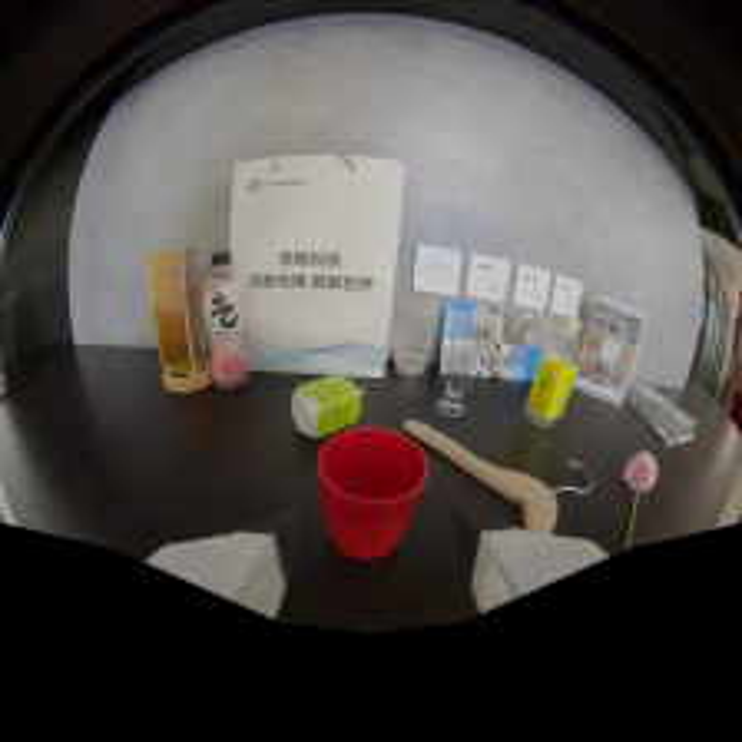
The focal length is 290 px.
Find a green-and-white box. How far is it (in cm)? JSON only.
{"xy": [326, 405], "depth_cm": 31.6}
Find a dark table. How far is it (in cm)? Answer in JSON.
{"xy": [134, 448], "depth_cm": 25.9}
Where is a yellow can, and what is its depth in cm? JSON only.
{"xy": [551, 389], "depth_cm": 35.9}
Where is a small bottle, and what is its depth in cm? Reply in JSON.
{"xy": [223, 329], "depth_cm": 37.4}
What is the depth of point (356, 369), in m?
0.489
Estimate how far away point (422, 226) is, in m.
0.462
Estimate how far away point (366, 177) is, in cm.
33.8
